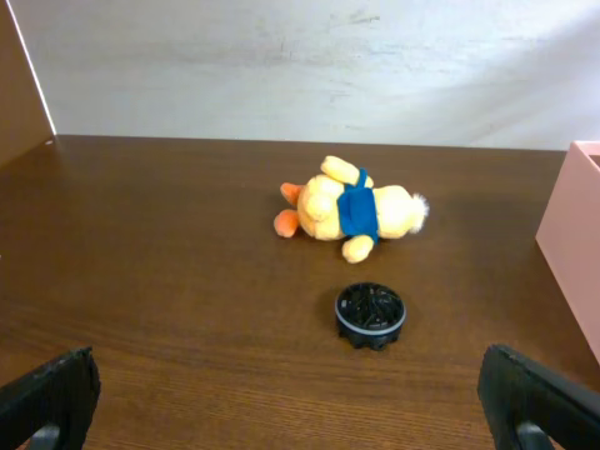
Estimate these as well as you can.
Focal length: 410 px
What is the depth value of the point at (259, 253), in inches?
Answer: 15.7 inches.
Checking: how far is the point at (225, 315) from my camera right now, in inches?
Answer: 13.1 inches.
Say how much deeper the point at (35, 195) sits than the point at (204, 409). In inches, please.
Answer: 9.9 inches.
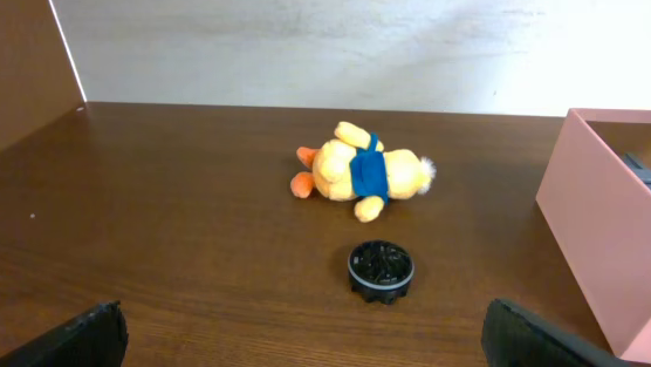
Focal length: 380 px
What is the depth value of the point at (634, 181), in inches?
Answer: 9.9 inches.
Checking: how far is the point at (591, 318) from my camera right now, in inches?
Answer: 11.3 inches.
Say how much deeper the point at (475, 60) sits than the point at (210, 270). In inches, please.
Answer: 8.7 inches.
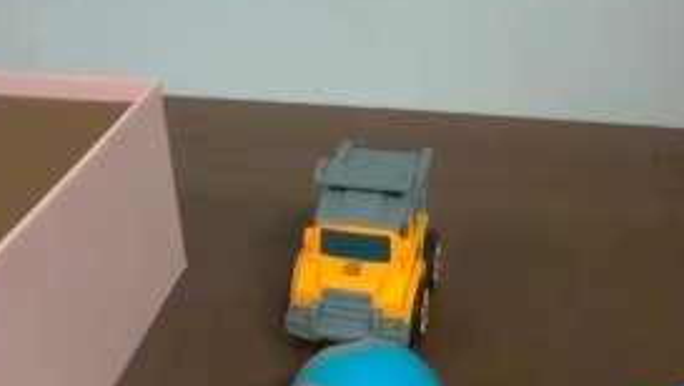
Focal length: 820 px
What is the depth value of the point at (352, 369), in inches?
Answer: 11.0 inches.
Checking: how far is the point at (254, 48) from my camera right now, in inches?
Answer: 24.4 inches.
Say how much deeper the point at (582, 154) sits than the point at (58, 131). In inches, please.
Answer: 5.8 inches.
